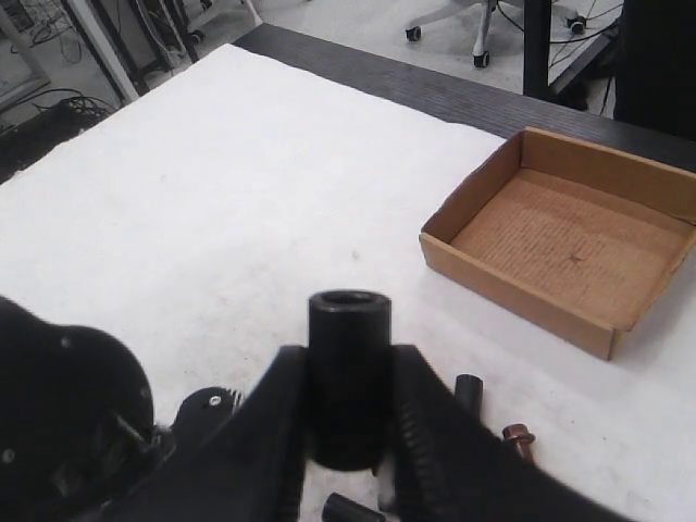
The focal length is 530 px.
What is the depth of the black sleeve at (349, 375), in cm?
10.5
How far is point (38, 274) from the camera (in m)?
0.544
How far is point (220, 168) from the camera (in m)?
0.601
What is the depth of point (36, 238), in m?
0.586
